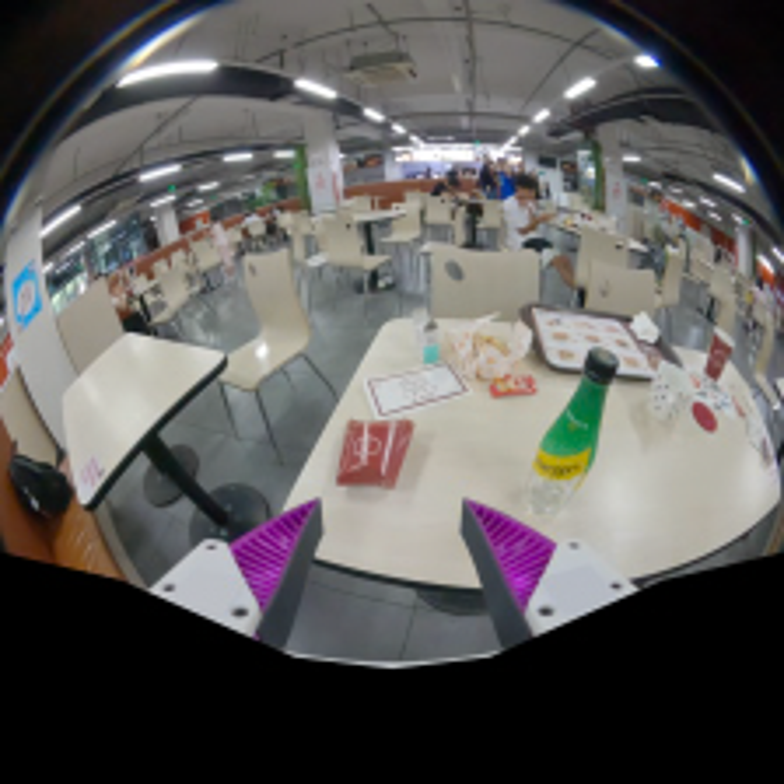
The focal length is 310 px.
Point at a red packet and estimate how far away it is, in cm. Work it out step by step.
Location: (376, 449)
Edges: (339, 450), (405, 455)
Size in pixels = √((405 - 339)² + (455 - 450)²) = 66 px
Physical size ≈ 8.6 cm
Distance = focal length · physical size / size in pixels = 310 · 8.6 / 66 = 40.4 cm
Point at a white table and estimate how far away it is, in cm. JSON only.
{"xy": [491, 491], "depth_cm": 35.0}
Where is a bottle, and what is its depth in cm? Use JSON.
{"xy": [575, 421], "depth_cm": 24.3}
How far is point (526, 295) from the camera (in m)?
0.86
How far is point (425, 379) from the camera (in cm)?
53.7
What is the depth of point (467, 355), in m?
0.53
